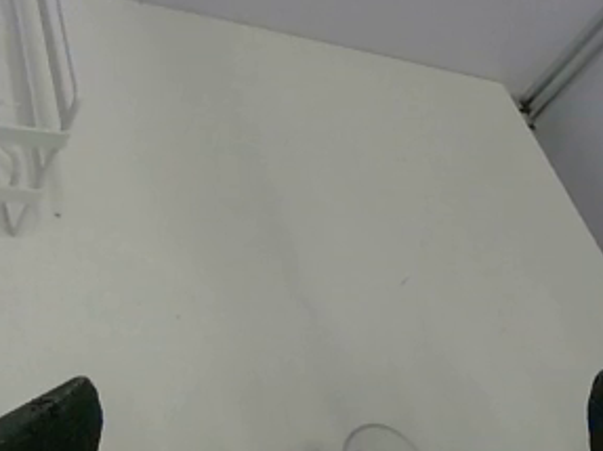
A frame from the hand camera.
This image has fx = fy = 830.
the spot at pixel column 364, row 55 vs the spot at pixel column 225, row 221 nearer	the spot at pixel column 225, row 221
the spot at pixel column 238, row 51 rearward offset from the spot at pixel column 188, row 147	12.4 cm
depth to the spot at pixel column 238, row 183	71.1 cm
